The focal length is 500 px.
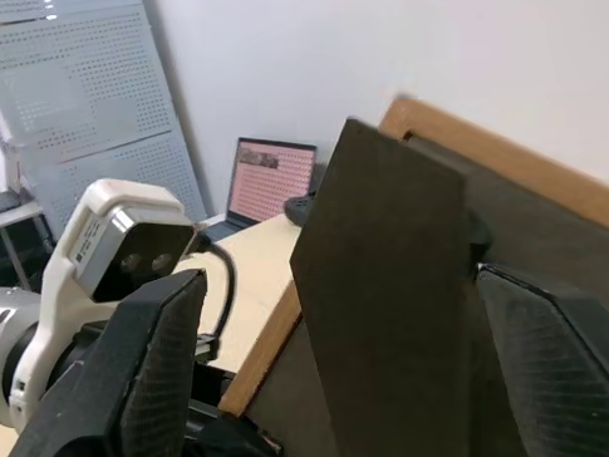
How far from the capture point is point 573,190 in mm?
133

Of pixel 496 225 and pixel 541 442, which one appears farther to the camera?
pixel 496 225

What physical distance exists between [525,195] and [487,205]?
1.0 cm

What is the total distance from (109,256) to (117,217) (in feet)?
0.047

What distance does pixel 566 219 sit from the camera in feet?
0.437

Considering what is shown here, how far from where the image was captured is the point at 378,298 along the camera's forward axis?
13.9 cm

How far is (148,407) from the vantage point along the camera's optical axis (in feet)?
0.221

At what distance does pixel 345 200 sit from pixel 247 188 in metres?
0.820

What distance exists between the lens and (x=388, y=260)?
0.449 feet

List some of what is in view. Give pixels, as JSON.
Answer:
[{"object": "stand", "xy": [392, 317]}]

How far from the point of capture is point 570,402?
0.237ft

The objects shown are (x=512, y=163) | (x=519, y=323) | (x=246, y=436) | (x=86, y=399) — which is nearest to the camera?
(x=86, y=399)

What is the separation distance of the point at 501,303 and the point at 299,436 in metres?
0.121

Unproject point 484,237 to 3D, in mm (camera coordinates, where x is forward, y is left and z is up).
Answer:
(137, -49, -3)

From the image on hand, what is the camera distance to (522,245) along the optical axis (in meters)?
0.137

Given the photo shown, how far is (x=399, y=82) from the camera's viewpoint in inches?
27.10

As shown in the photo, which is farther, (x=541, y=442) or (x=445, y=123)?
(x=445, y=123)

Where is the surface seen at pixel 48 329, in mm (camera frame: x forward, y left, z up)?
(189, 100, -39)
